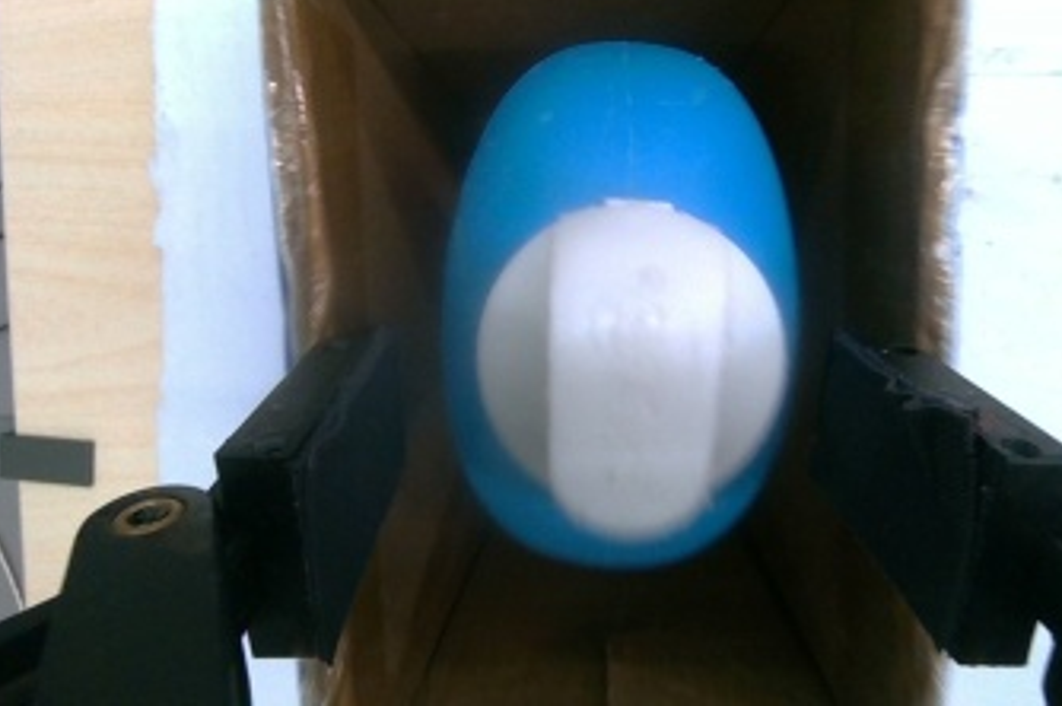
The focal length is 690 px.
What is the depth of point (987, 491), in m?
0.07
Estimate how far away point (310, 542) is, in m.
0.07
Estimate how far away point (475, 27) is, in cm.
15.6
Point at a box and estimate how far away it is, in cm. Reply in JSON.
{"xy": [408, 27], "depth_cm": 15.2}
